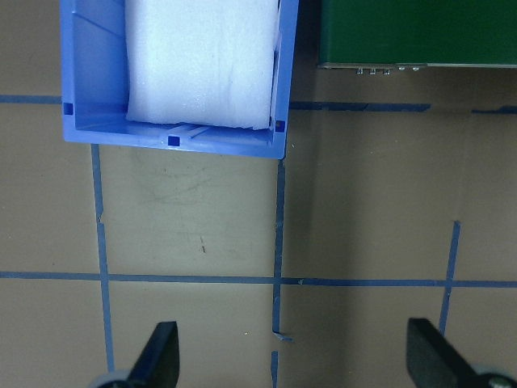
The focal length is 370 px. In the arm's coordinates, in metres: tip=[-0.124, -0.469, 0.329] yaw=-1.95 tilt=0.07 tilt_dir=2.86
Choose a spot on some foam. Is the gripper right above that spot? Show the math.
Foam: at (199, 54)
Spot straight below the gripper: (269, 191)
Gap right in the image ≈ -0.077 m
Gap up in the image ≈ 0.165 m
Image right, in the arm's axes = (cos(yaw), sin(yaw)) = (cos(-1.95), sin(-1.95)) = (-0.370, -0.929)
Image up, in the arm's axes = (-sin(yaw), cos(yaw)) = (0.929, -0.370)
Move = gap right × image right + gap up × image up = -0.077 × (-0.370, -0.929) + 0.165 × (0.929, -0.370) = (0.182, 0.010) m
Goal = tip + move = (-0.124, -0.469) + (0.182, 0.010) = (0.058, -0.459) m
Length of the move = √(0.182² + 0.010²) = 0.182 m
Lined up (within 0.02 m)? 0.182 ≥ 0.02, so no
